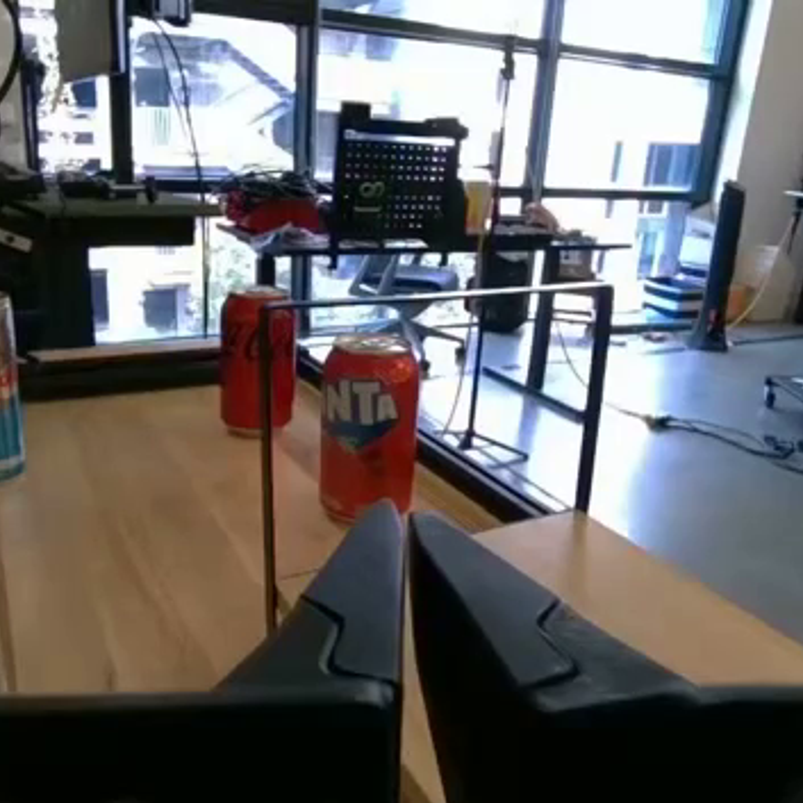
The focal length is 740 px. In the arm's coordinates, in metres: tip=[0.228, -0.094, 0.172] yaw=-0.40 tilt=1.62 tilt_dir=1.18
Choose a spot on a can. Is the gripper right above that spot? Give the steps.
Can: pixel (374, 376)
Where the gripper would land: below the image
Gap right in the image ≈ 0.007 m
Gap up in the image ≈ 0.356 m
Image right, in the arm's axes = (cos(yaw), sin(yaw)) = (cos(-0.40), sin(-0.40)) = (0.921, -0.389)
Image up, in the arm's axes = (-sin(yaw), cos(yaw)) = (0.389, 0.921)
Move = gap right × image right + gap up × image up = 0.007 × (0.921, -0.389) + 0.356 × (0.389, 0.921) = (0.145, 0.325) m
Goal = tip + move = (0.228, -0.094) + (0.145, 0.325) = (0.373, 0.231) m
Distance to move = √(0.145² + 0.325²) = 0.356 m
Lined up (within 0.02 m)? 0.356 ≥ 0.02, so no
